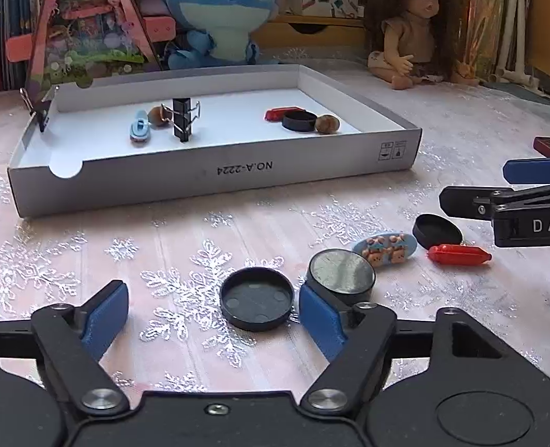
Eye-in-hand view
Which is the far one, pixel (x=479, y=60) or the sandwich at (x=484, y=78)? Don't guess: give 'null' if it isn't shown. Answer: null
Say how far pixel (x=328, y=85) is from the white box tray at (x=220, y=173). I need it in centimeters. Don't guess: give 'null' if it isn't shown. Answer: Around 23.0 cm.
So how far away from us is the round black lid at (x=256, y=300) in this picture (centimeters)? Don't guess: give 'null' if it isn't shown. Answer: Around 17.0 cm.
